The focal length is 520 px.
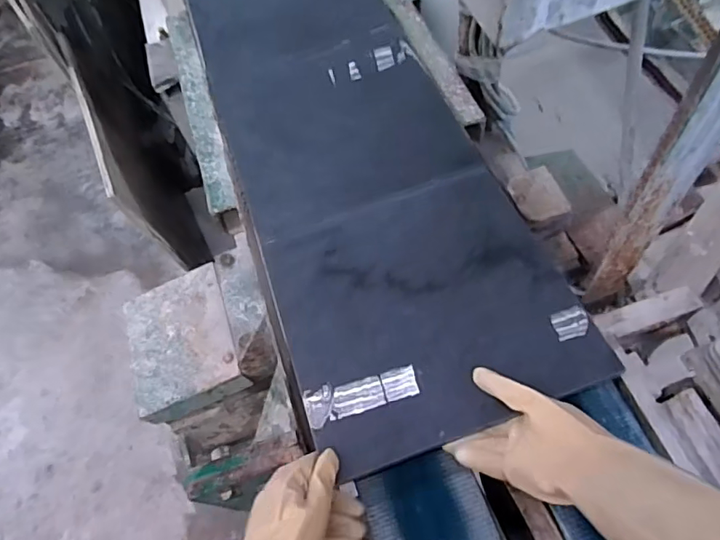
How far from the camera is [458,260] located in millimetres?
587

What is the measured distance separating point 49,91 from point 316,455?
2.054 meters

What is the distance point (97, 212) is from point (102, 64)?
482 mm

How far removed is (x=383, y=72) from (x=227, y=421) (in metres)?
0.786

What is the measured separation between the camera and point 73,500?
1.292m

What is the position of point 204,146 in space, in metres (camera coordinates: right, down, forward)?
(-0.228, -0.181, 0.770)

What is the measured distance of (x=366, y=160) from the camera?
0.690m

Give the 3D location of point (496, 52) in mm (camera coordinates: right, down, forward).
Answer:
(196, -311, 752)

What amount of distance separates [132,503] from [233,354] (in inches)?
24.16

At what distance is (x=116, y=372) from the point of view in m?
1.481

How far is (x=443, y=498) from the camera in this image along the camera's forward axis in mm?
509

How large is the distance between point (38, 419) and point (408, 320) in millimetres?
1299

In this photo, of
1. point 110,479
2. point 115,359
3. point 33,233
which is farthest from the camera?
point 33,233

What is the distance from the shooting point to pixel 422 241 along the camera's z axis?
0.608 m

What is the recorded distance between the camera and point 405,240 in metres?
0.611

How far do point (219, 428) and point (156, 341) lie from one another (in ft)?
0.792

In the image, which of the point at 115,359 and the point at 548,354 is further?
the point at 115,359

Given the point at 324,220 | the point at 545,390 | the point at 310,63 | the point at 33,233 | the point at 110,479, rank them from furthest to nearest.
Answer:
the point at 33,233
the point at 110,479
the point at 310,63
the point at 324,220
the point at 545,390

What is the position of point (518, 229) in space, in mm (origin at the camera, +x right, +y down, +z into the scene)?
(183, -47, 605)

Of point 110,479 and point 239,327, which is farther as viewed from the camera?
point 110,479

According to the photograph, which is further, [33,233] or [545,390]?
[33,233]

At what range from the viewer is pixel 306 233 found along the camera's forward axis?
647 millimetres

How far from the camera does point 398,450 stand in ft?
1.649
